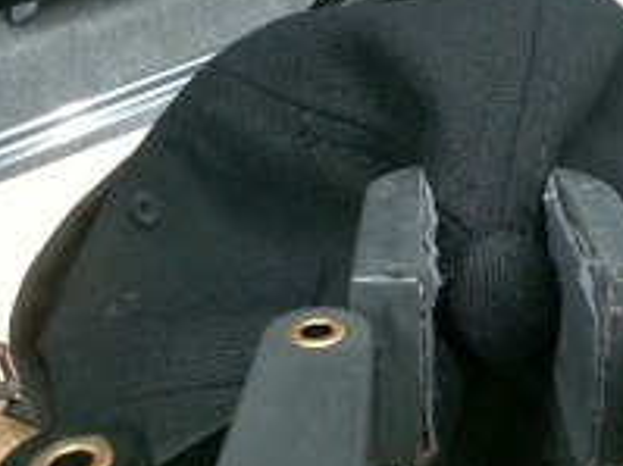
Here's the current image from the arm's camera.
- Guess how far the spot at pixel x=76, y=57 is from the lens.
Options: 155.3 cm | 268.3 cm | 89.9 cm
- 155.3 cm
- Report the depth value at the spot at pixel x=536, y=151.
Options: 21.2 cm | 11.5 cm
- 11.5 cm
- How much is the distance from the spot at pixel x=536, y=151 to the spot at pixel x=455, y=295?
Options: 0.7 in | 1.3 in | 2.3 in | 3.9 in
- 1.3 in
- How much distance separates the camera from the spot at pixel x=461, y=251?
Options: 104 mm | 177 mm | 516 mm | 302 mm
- 104 mm
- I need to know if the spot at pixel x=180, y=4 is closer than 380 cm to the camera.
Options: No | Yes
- Yes
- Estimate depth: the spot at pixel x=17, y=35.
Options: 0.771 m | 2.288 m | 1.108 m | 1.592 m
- 1.592 m
